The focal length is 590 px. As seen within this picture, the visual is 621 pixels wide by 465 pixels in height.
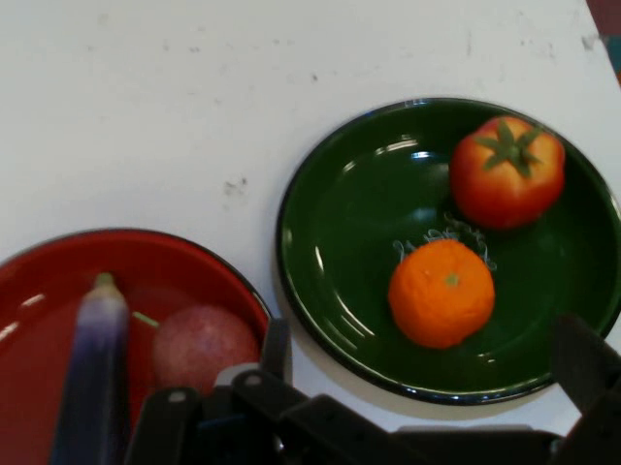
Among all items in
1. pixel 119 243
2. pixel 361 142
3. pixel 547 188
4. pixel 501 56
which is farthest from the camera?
pixel 501 56

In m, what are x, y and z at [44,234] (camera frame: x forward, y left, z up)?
(0.439, 0.198, -0.002)

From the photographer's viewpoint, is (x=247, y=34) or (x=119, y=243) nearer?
(x=119, y=243)

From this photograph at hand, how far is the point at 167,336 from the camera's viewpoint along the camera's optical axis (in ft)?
1.101

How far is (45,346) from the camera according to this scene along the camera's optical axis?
0.393m

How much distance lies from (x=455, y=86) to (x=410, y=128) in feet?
0.228

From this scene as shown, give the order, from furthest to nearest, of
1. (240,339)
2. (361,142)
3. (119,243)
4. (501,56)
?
(501,56) → (361,142) → (119,243) → (240,339)

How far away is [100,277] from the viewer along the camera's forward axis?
1.322 feet

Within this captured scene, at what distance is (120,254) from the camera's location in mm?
399

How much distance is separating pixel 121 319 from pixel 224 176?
135mm

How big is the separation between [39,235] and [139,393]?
0.151 meters

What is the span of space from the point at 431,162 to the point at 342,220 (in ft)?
0.275

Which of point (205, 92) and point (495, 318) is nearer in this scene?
point (495, 318)

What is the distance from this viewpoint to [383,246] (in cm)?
41.3

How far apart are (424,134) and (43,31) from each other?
0.363 meters

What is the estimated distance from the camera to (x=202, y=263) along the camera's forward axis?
1.255ft

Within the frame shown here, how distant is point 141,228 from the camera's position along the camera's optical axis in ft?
1.430

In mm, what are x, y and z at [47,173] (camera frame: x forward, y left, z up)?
(465, 207, 46)

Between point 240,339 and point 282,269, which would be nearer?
point 240,339

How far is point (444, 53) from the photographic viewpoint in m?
0.496

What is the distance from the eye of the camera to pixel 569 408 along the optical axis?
1.168 feet

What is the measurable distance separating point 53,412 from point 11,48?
1.122 ft

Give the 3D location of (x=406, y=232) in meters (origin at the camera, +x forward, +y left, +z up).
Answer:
(0.417, -0.068, 0.000)
